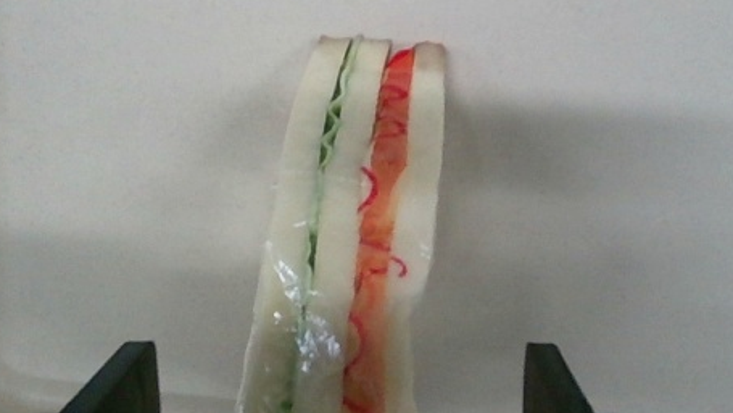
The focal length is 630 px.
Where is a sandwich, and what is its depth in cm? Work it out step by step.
Pixel: (350, 239)
Edges: (260, 281), (421, 292)
Span in pixels = √((421 - 260)² + (292 - 281)²) = 161 px
Physical span ≈ 4.3 cm
Distance = focal length × physical span / span in pixels = 630 × 4.3 / 161 = 16.8 cm
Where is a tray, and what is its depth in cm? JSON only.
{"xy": [646, 45], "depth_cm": 22.6}
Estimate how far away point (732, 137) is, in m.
0.235
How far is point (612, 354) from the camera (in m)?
0.258
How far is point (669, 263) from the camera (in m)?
0.248
